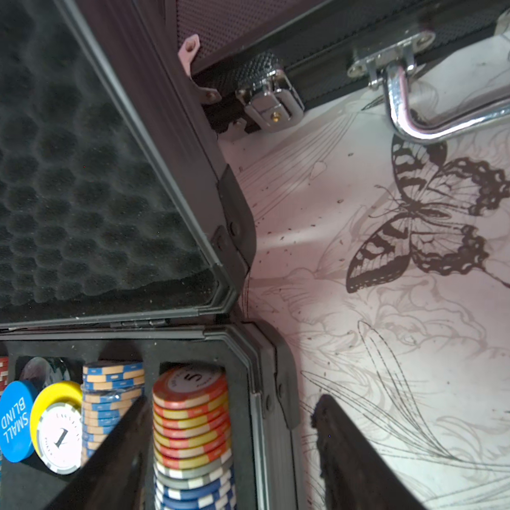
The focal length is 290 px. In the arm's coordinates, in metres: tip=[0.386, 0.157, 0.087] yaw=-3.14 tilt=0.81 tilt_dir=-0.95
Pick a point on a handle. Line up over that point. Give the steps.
Handle: at (425, 133)
Where the gripper would land: (274, 388)
Gap right in the picture ≈ 0.064 m
Gap up in the picture ≈ 0.107 m
Picture right, in the arm's axes = (cos(yaw), sin(yaw)) = (cos(-3.14), sin(-3.14)) = (-1.000, -0.002)
Picture up, in the arm's axes = (-sin(yaw), cos(yaw)) = (0.002, -1.000)
Move = gap right × picture right + gap up × picture up = 0.064 × (-1.000, -0.002) + 0.107 × (0.002, -1.000) = (-0.064, -0.107) m
New position = tip + move = (0.386, 0.157) + (-0.064, -0.107) = (0.322, 0.050) m
Length of the move = √((-0.064)² + (-0.107)²) = 0.125 m
Lined up before the move (within 0.02 m)? 0.125 ≥ 0.02, so no
